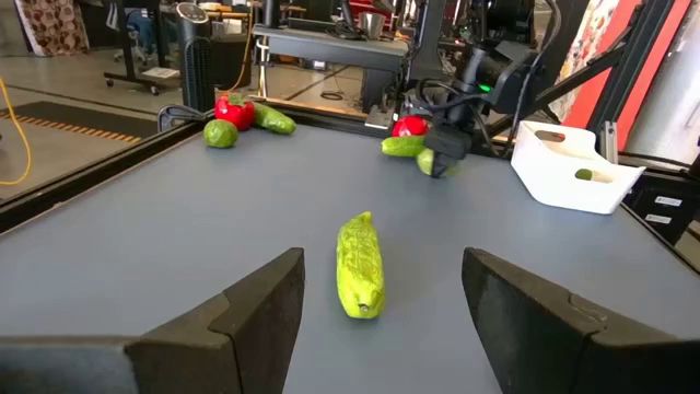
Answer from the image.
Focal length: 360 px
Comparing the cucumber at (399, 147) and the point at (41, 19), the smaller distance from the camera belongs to the cucumber at (399, 147).
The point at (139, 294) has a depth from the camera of 287mm.
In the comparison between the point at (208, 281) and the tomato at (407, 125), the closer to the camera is the point at (208, 281).
